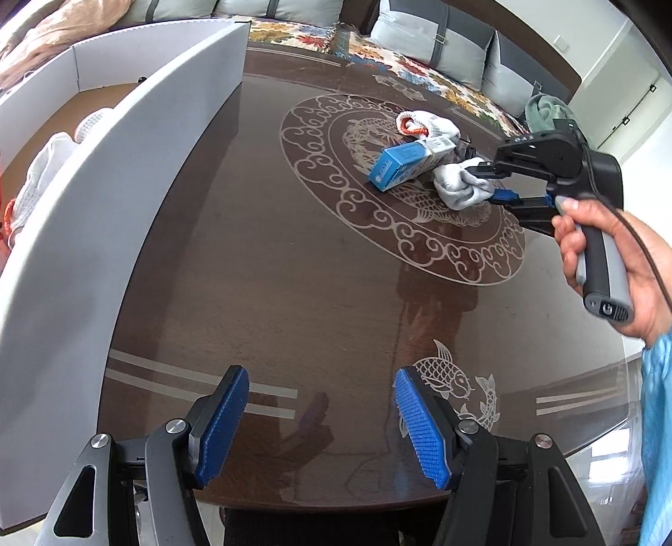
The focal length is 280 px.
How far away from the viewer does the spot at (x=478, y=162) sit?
28.4 centimetres

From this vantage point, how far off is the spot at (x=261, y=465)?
13.5 centimetres

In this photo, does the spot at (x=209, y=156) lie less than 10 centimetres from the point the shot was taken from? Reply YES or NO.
NO

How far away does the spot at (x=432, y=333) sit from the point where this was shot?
21.6 centimetres

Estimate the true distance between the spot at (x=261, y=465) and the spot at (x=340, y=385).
7.4 centimetres

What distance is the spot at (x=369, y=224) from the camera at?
24.9 centimetres

